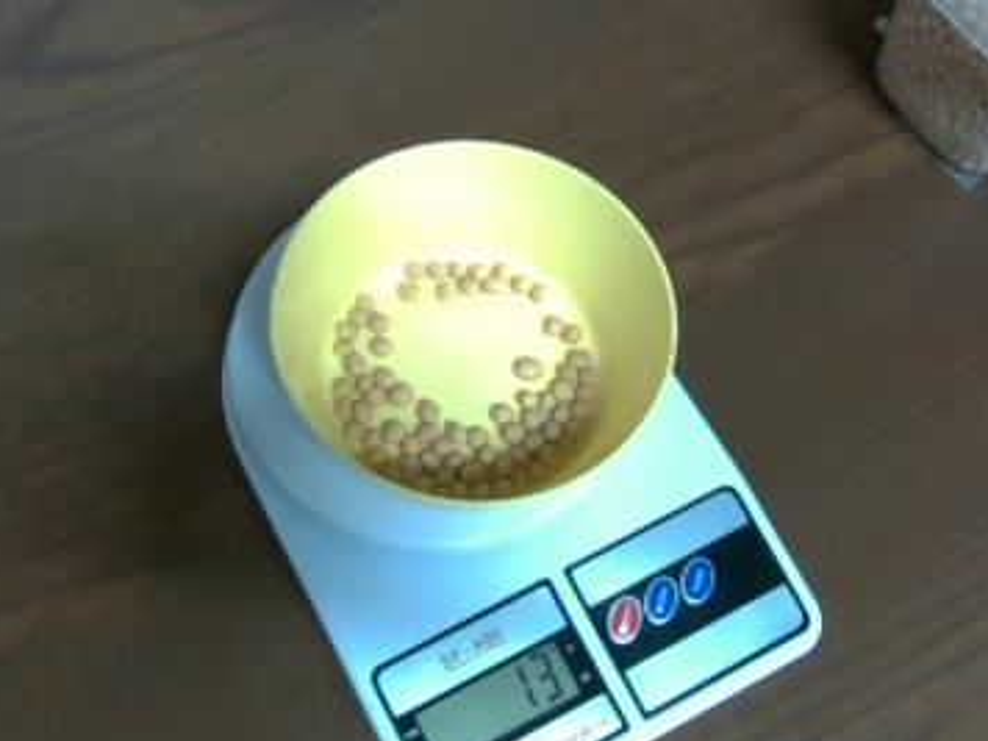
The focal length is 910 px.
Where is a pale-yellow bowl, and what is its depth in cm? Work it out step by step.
Location: (478, 203)
Edge pixels: (273, 324), (675, 324)
Apparent size = 675 - 273 = 402 px
Actual size ≈ 11.9 cm
Distance from the camera = focal length × actual size / apparent size = 910 × 11.9 / 402 = 26.9 cm
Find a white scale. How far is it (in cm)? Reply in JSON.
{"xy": [548, 625], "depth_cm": 29.7}
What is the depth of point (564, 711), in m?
0.291
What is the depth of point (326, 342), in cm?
30.0
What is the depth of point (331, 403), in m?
0.296
